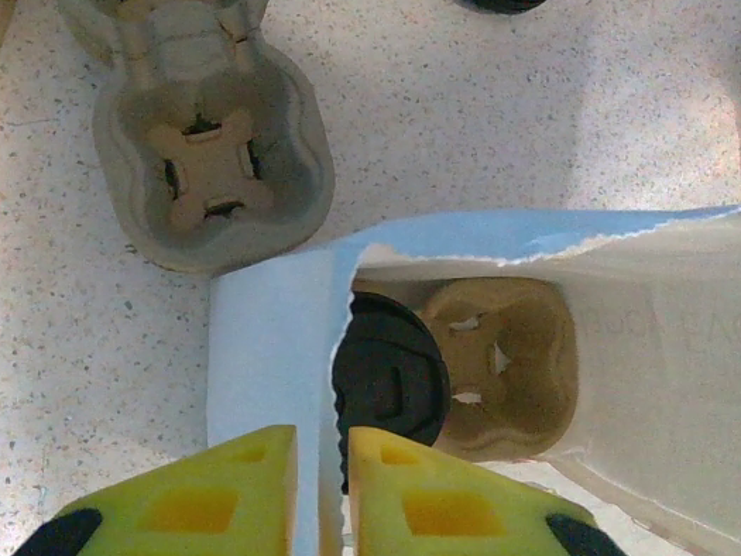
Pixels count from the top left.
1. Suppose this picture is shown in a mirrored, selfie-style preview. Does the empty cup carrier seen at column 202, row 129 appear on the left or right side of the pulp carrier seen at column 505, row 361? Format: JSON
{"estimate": "right"}
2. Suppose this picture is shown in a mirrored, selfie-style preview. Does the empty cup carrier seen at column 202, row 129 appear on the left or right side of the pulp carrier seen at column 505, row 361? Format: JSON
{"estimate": "right"}
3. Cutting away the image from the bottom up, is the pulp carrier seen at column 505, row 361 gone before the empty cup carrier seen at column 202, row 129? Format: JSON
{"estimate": "yes"}
